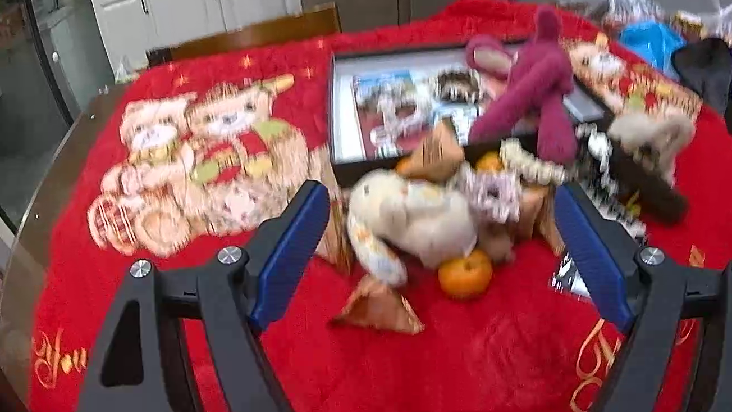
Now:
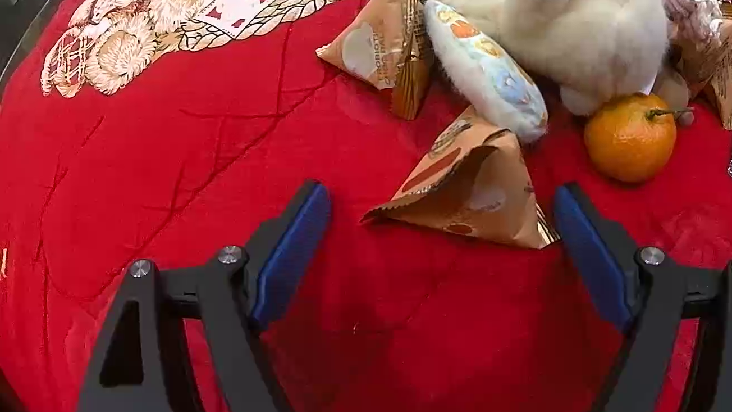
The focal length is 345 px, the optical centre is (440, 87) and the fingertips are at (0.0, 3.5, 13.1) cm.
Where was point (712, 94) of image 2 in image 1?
[541, 234]
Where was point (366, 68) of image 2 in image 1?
[322, 251]
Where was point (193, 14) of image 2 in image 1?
[210, 207]
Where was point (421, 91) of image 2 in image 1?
[350, 261]
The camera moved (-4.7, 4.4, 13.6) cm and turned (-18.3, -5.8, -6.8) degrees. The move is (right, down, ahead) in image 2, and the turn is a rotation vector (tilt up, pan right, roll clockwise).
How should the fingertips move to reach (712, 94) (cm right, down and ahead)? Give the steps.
Same point in image 1: (541, 234)
Lens distortion: too large to triangulate
Depth by eye: about 14.7 cm
Right of the camera: about 15.1 cm
Down from the camera: about 0.4 cm
Offset = (right, down, depth) - fingertips = (15.1, 0.4, 14.7) - (0.0, 3.5, 13.1) = (15.1, -3.1, 1.6) cm
Between the fingers? no
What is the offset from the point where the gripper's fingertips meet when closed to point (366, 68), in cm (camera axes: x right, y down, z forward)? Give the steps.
Same point in image 1: (322, 251)
Lens distortion: too large to triangulate
Depth by eye: about 13.7 cm
Right of the camera = (x - centre x) * depth / focal length = (366 - 440) * 13.7 / 345 = -2.9 cm
Down from the camera = (y - centre y) * depth / focal length = (68 - 87) * 13.7 / 345 = -0.8 cm
Offset = (right, down, depth) - fingertips = (-2.9, -0.8, 13.7) - (0.0, 3.5, 13.1) = (-2.9, -4.3, 0.6) cm
Between the fingers? no
